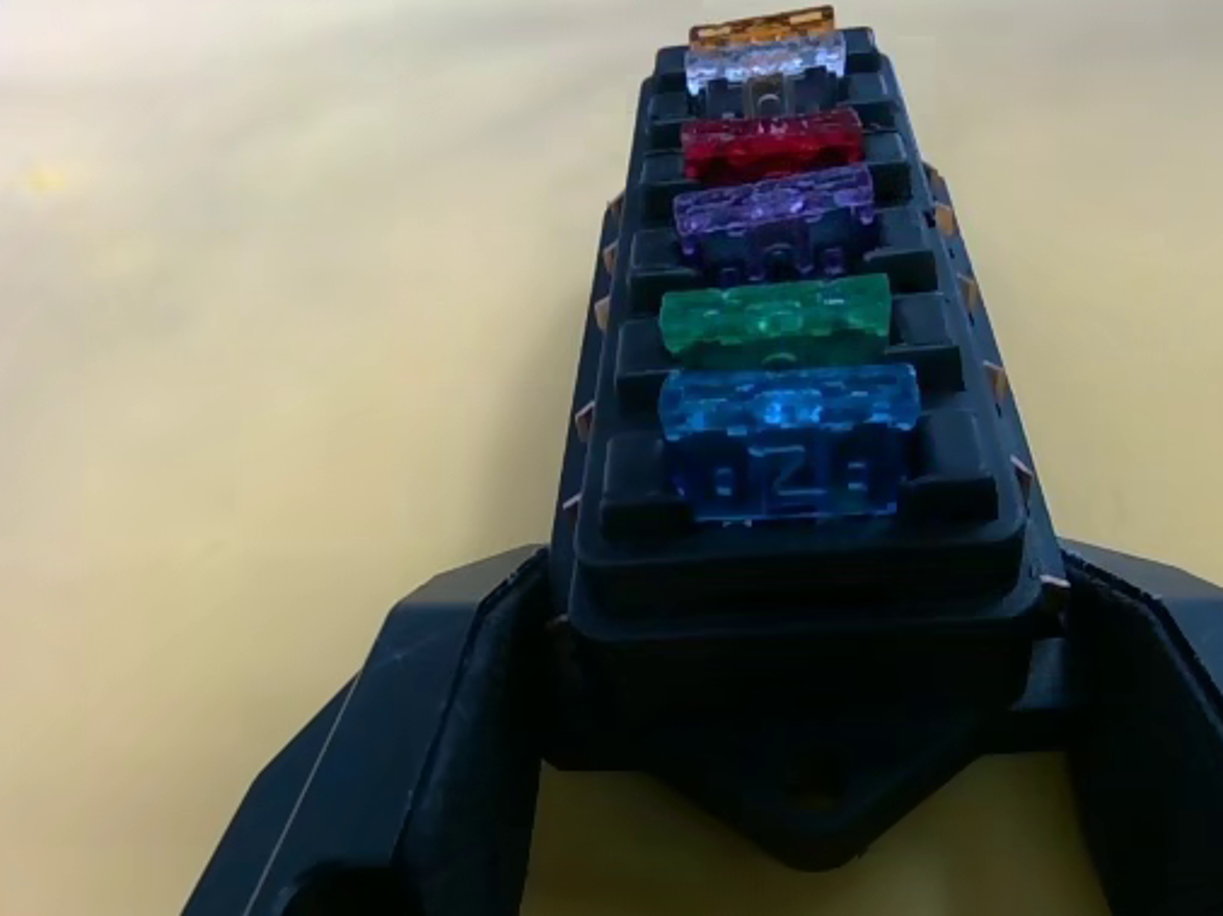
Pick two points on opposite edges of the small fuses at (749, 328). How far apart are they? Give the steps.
Physical size ~ 2.3 cm
Edge pixels: (663, 337), (890, 316)
Size in pixels = sqrt((890 - 663)**2 + (337 - 316)**2) = 228 px
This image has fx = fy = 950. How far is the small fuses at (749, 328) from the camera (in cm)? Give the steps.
Distance = focal length * physical size / size in pixels = 950 * 2.3 / 228 = 9.6 cm
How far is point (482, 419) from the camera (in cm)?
13.6
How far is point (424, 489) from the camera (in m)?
0.13
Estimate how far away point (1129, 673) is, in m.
0.07
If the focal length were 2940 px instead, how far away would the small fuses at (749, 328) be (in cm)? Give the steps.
Distance = focal length * physical size / size in pixels = 2940 * 2.3 / 228 = 29.7 cm
